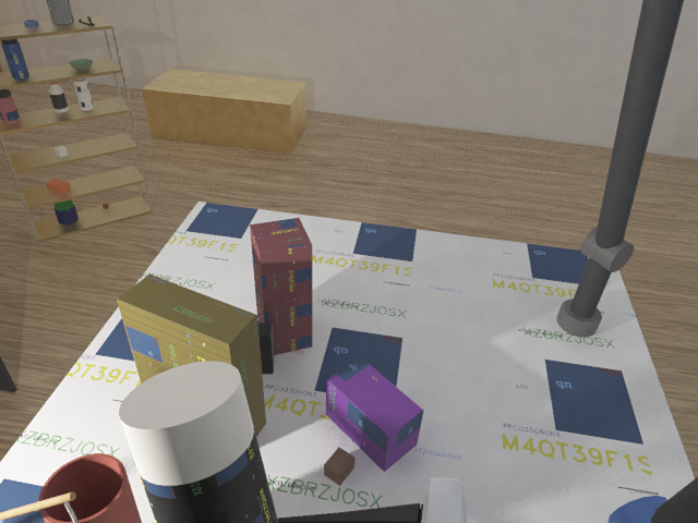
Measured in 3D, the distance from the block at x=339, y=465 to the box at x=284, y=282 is 0.264 m.
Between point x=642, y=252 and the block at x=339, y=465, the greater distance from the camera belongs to point x=642, y=252.
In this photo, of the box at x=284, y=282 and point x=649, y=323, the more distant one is point x=649, y=323.
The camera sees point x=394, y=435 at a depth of 0.685 m.
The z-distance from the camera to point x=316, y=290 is 1.013 m.
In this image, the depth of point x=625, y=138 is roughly 0.709 m.
